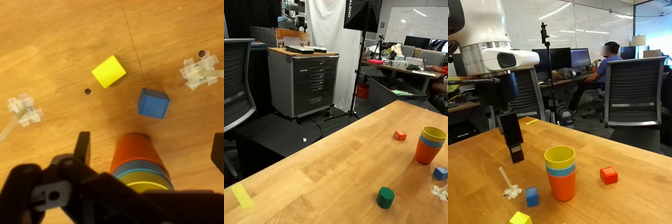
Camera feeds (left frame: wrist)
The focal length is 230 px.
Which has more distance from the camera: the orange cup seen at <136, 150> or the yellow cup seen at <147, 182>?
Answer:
The orange cup
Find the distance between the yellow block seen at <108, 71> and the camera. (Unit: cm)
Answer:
28.5 cm
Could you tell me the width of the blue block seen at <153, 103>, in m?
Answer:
0.038 m
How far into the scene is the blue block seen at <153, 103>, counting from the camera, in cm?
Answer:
29.7 cm
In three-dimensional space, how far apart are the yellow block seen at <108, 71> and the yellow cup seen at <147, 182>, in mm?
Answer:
140 mm
